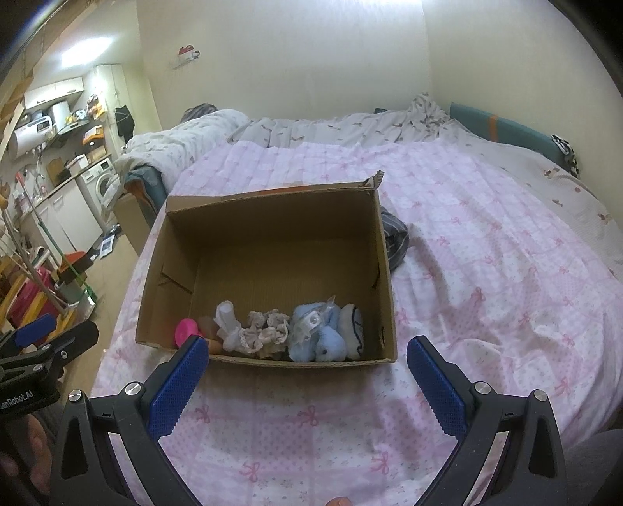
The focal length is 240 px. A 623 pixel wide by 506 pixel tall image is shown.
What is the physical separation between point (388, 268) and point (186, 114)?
4.608 feet

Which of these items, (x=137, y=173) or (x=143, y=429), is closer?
(x=143, y=429)

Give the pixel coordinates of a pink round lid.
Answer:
(185,330)

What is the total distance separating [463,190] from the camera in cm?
48.6

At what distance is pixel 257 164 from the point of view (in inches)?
31.66

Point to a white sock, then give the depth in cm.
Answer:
[227, 317], 27.0 cm

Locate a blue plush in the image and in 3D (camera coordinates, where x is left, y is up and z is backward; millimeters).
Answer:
[325, 343], at (-15, -72, -230)

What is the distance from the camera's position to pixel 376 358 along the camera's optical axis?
24.6 centimetres

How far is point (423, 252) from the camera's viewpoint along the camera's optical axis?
14.05 inches

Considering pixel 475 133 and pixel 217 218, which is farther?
pixel 475 133

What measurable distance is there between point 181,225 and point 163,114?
1.733 meters

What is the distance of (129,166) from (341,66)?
1481mm

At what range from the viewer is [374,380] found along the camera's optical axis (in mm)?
225

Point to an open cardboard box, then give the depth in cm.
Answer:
(272,217), 30.0 cm

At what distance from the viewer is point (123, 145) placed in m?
2.109

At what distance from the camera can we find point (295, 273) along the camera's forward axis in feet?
1.085

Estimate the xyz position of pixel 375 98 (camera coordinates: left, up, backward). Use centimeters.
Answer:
(-46.7, 120.9, -132.8)

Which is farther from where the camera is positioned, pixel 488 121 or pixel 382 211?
pixel 488 121

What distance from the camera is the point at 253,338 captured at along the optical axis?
0.256 meters

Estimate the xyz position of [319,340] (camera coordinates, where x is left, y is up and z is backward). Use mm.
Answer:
(-9, -71, -233)

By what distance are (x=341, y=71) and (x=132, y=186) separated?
150.5 cm

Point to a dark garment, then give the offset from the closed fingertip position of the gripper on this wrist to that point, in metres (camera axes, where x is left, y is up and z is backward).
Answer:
(395,237), offset (-0.129, 0.085, -0.214)
